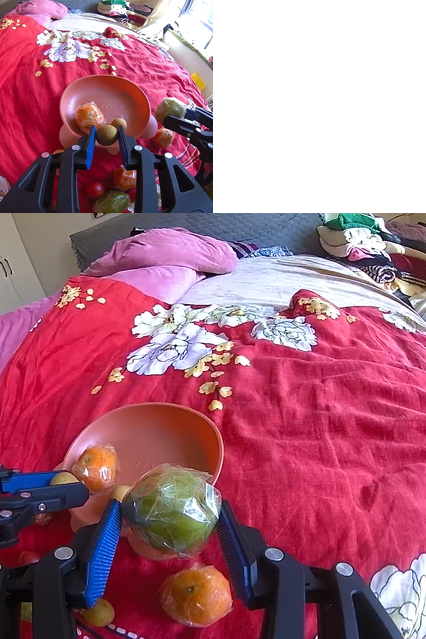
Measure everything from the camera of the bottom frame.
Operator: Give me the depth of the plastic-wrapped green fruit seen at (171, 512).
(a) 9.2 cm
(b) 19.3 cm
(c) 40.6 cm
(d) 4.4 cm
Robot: (a) 9.2 cm
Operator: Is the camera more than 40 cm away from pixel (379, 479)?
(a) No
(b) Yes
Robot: (a) No
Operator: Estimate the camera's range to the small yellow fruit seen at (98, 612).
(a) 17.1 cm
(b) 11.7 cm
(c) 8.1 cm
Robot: (b) 11.7 cm
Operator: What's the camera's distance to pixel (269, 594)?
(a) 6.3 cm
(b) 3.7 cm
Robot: (a) 6.3 cm
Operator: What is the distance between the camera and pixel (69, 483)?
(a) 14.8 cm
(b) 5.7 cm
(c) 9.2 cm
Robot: (a) 14.8 cm
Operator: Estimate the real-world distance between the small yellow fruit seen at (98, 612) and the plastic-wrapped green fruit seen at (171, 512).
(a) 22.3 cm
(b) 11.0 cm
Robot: (b) 11.0 cm
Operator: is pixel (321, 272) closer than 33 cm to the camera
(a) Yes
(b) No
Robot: (b) No
